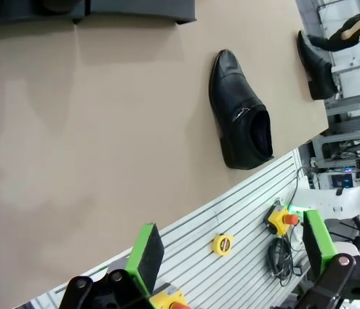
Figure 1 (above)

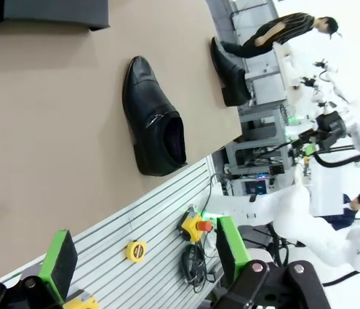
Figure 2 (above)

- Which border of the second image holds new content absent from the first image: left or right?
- right
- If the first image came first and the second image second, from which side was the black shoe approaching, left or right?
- right
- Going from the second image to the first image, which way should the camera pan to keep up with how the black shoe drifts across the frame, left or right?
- right
